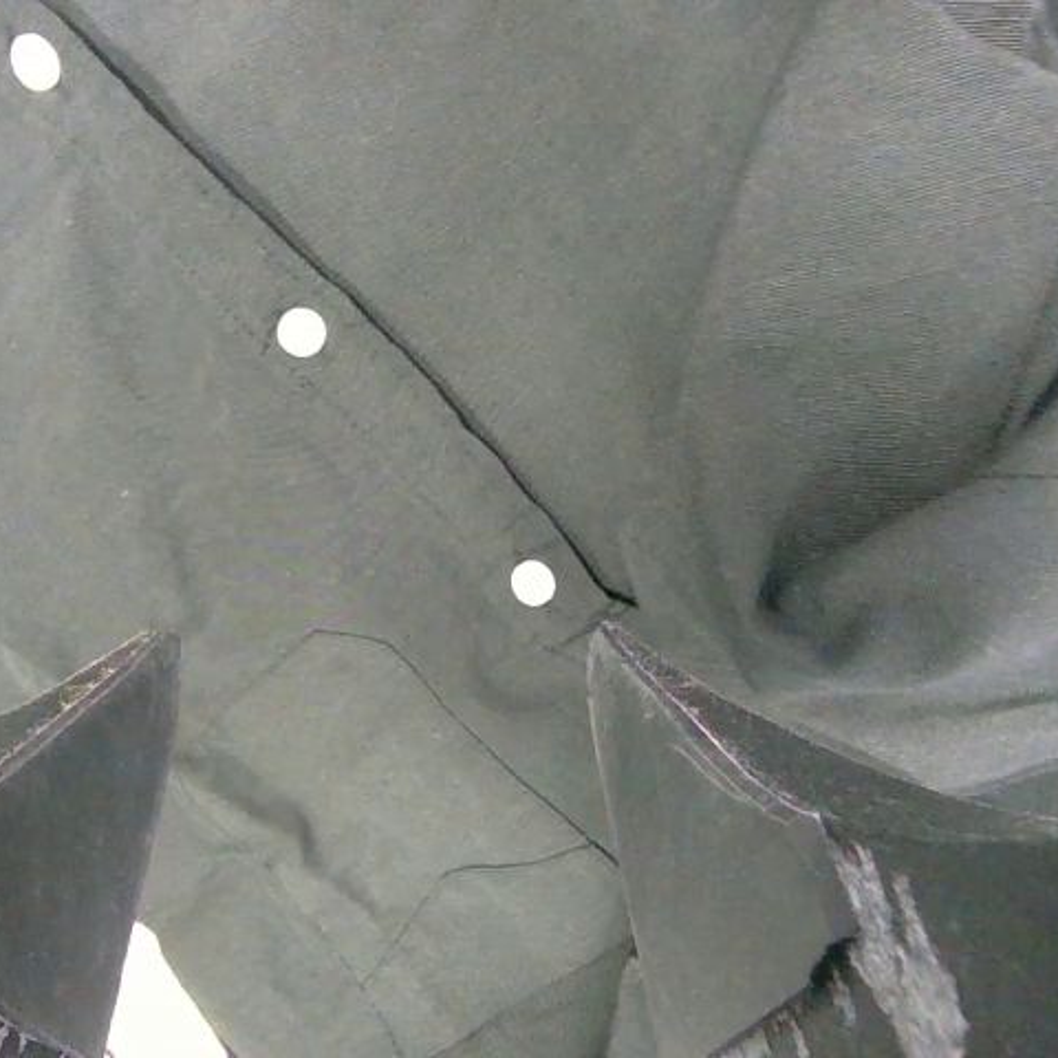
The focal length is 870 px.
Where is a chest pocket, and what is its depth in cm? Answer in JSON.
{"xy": [457, 893], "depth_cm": 27.8}
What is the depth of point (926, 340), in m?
0.122
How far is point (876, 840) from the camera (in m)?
0.057
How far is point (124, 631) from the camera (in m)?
0.266
